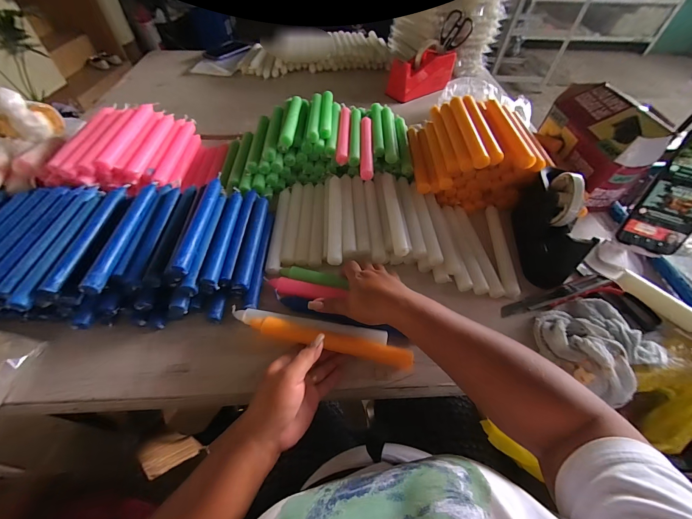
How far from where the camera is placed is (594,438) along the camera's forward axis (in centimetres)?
24.9

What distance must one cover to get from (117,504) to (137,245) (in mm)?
601

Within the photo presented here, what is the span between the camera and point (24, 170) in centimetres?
50.1

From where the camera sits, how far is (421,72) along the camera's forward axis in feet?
2.82

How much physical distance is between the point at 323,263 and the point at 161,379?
267 mm

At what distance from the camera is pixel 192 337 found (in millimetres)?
411

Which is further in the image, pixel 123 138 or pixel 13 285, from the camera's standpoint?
pixel 123 138

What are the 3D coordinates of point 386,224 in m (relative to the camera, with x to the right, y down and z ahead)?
(0.069, -0.060, 0.499)

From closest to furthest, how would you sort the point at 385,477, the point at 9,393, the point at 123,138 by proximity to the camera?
the point at 385,477 < the point at 9,393 < the point at 123,138

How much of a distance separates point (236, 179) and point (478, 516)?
1.896ft

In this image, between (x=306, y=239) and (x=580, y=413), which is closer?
(x=580, y=413)

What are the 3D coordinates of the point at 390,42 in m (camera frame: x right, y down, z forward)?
(0.163, -0.789, 1.073)

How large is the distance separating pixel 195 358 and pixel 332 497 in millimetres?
256

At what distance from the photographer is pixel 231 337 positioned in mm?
409

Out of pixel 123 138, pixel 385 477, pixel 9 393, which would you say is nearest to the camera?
pixel 385 477

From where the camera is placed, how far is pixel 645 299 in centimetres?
45.3

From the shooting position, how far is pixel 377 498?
230 millimetres

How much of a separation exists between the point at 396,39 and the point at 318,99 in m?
0.62

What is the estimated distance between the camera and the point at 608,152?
1.702ft

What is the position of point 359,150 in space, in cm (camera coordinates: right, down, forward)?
(2.7, -20.9, 56.8)

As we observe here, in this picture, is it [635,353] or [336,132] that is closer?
[635,353]

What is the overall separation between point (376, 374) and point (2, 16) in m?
2.62

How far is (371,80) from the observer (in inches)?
38.71
